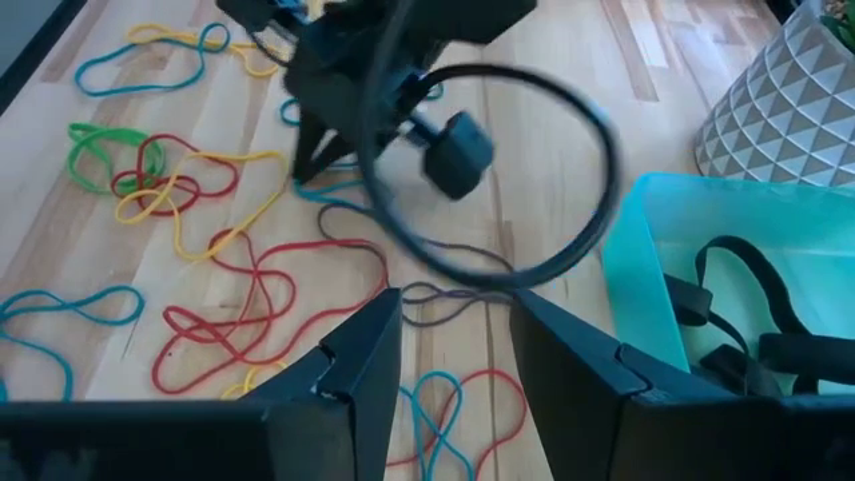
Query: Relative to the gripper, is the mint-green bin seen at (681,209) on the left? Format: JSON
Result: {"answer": false}
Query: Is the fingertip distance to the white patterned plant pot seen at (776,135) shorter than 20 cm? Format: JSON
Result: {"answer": false}
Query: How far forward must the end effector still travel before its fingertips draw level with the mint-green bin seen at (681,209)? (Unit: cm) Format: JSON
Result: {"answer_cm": 17.7}
